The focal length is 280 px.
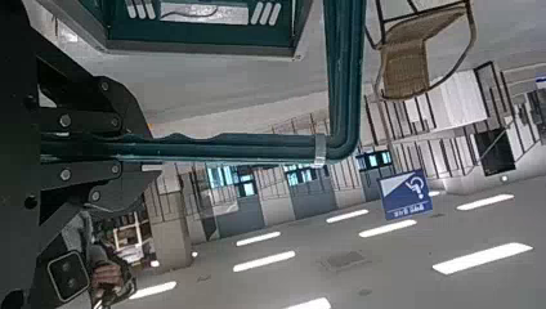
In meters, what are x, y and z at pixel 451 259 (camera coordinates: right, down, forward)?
(2.291, 1.324, 3.596)

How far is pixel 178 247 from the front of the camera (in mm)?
6256

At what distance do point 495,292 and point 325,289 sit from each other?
1807mm

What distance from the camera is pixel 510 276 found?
2.911m

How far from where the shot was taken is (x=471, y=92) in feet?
15.834

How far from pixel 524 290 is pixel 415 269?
43.36 inches

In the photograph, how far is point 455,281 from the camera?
3.057 m

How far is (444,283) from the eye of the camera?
10.067 ft

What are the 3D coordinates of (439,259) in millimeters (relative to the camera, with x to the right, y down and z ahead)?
(2184, 1351, 3671)

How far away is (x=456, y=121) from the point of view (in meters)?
4.732

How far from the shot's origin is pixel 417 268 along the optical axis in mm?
3578

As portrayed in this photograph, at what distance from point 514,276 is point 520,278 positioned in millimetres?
79

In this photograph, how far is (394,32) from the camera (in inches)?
62.27

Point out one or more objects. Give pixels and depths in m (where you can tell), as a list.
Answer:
- crate [245, 146]
- chair [420, 45]: 1.870 m
